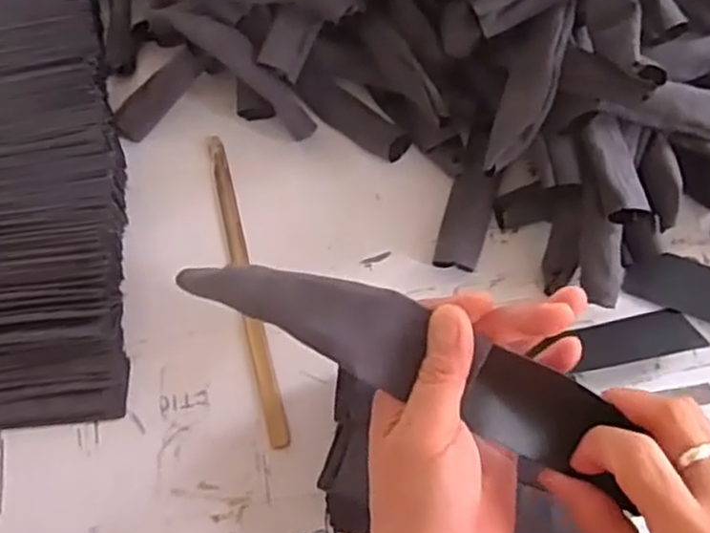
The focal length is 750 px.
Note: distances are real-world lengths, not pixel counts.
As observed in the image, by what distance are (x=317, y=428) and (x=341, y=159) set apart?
8.95 inches

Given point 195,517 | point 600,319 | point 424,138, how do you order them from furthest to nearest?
point 424,138
point 600,319
point 195,517

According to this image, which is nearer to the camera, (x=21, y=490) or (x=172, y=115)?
(x=21, y=490)

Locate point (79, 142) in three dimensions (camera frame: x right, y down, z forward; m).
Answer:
(-0.219, -0.099, 0.594)

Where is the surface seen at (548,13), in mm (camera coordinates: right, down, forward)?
(144, -188, 549)

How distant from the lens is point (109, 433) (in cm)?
53.4

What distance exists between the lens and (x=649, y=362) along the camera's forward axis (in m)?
0.549

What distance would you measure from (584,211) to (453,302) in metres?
0.245

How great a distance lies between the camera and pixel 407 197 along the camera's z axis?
24.06 inches

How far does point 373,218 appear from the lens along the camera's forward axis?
1.990 feet

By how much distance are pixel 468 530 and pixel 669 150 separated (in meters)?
0.371

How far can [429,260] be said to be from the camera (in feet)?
1.914

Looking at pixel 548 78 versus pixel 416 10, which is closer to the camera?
pixel 548 78

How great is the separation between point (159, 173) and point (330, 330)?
346 mm

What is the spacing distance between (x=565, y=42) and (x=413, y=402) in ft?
1.083

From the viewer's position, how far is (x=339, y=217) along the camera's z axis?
1.997 feet

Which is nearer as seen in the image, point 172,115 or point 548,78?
point 548,78

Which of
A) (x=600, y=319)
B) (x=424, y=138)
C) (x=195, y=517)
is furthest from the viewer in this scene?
(x=424, y=138)

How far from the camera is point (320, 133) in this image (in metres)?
0.637

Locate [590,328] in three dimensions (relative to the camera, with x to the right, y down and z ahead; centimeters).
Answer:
(17.6, 4.6, 56.0)

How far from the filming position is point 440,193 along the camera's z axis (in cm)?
60.9

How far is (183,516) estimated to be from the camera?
50.8cm

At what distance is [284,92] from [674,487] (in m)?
0.441
